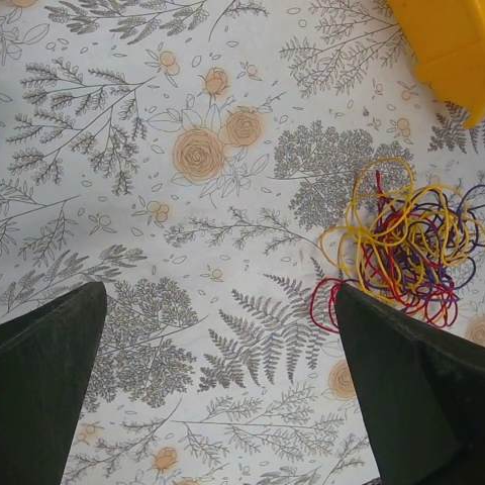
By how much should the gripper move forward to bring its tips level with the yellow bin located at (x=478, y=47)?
7.6 inches
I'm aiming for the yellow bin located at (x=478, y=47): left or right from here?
Right
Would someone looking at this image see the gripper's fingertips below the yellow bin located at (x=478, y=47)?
Yes
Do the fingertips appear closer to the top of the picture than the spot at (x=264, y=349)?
Yes
